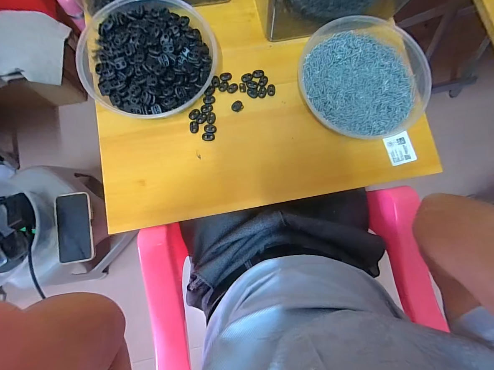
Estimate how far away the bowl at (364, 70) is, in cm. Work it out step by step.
Edges: (297, 77), (431, 77)
Real size ≈ 24.3 cm
Size in pixels = 431 − 297 = 134 px
Focal length ≈ 230 px
Depth = focal length × real size / size in pixels = 230 × 24.3 / 134 = 41.7 cm
